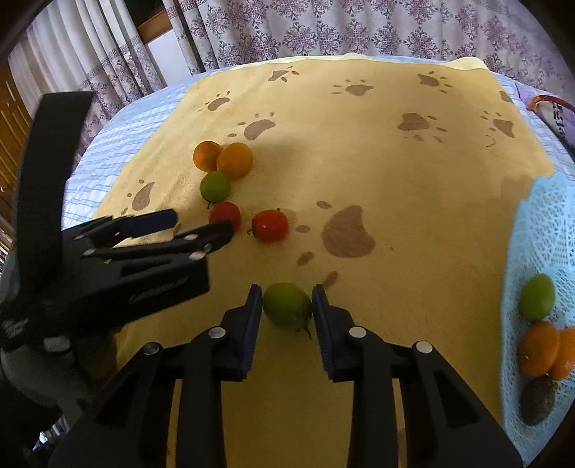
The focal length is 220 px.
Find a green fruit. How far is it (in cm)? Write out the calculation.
Pixel: (286, 304)
Opposite edges: (283, 329), (296, 286)
Apparent span = √((296 − 283)² + (329 − 286)²) = 45 px
Physical span ≈ 2.4 cm
Distance = focal length × physical span / apparent span = 220 × 2.4 / 45 = 11.7 cm
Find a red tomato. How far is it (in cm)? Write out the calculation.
Pixel: (270, 225)
Opposite edges: (251, 228), (288, 223)
Apparent span = √((288 − 251)² + (228 − 223)²) = 37 px
Physical span ≈ 2.7 cm
Distance = focal length × physical span / apparent span = 220 × 2.7 / 37 = 16.1 cm
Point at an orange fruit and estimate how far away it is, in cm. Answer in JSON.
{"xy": [236, 158], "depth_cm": 20.0}
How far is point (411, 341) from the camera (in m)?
0.10
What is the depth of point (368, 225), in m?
0.15
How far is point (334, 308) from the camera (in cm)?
9.3
